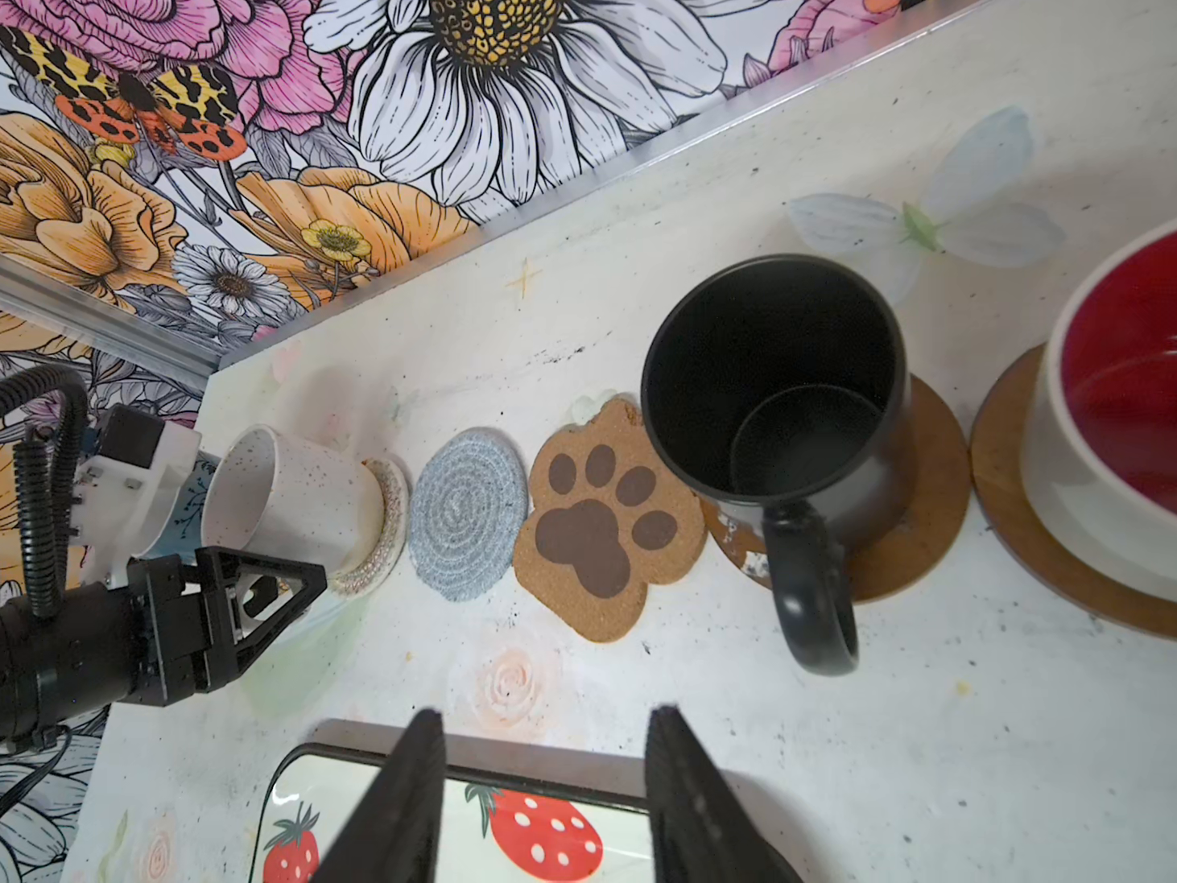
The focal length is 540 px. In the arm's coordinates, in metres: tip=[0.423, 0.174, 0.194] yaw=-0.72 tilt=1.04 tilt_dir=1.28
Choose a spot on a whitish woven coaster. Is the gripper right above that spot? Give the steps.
Whitish woven coaster: pixel (388, 531)
Where the gripper would land: (785, 712)
Gap right in the image ≈ -0.258 m
Gap up in the image ≈ 0.111 m
Image right, in the arm's axes = (cos(yaw), sin(yaw)) = (cos(-0.72), sin(-0.72)) = (0.752, -0.659)
Image up, in the arm's axes = (-sin(yaw), cos(yaw)) = (0.659, 0.752)
Move = gap right * image right + gap up * image up = -0.258 * (0.752, -0.659) + 0.111 * (0.659, 0.752) = (-0.121, 0.253) m
Target = tip + move = (0.423, 0.174) + (-0.121, 0.253) = (0.302, 0.427) m
Length of the move = sqrt((-0.121)^2 + 0.253^2) = 0.280 m
Lined up (within 0.02 m)? 0.280 >= 0.02, so no
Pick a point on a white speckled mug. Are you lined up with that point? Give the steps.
White speckled mug: pixel (287, 493)
Where the gripper would land: (785, 712)
Gap right in the image ≈ -0.255 m
Gap up in the image ≈ 0.115 m
Image right, in the arm's axes = (cos(yaw), sin(yaw)) = (cos(-0.72), sin(-0.72)) = (0.752, -0.659)
Image up, in the arm's axes = (-sin(yaw), cos(yaw)) = (0.659, 0.752)
Move = gap right * image right + gap up * image up = -0.255 * (0.752, -0.659) + 0.115 * (0.659, 0.752) = (-0.116, 0.255) m
Target = tip + move = (0.423, 0.174) + (-0.116, 0.255) = (0.307, 0.429) m
Length of the move = sqrt((-0.116)^2 + 0.255^2) = 0.280 m
Lined up (within 0.02 m)? 0.280 >= 0.02, so no
